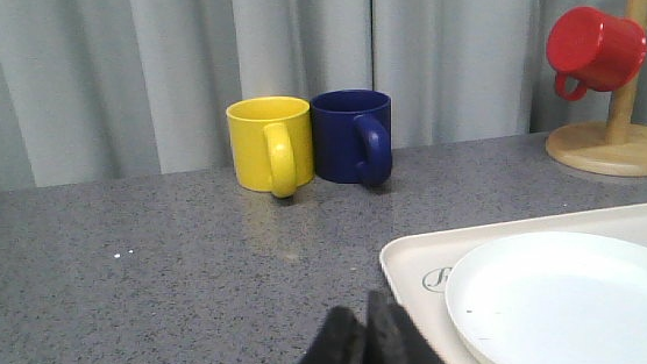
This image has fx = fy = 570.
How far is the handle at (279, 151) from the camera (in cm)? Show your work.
True span ~ 7.3 cm
Endpoints: (276, 124), (285, 196)
Span in pixels = sqrt((285 - 276)**2 + (196 - 124)**2) = 73 px
Depth = focal length * true span / span in pixels = 570 * 7.3 / 73 = 57.0 cm
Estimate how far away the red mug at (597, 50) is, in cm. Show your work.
True span ~ 8.8 cm
Endpoints: (587, 6), (607, 91)
Span in pixels = sqrt((607 - 587)**2 + (91 - 6)**2) = 87 px
Depth = focal length * true span / span in pixels = 570 * 8.8 / 87 = 57.7 cm
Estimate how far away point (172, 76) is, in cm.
62.5
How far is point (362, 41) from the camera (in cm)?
64.4
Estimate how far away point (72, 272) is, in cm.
48.4
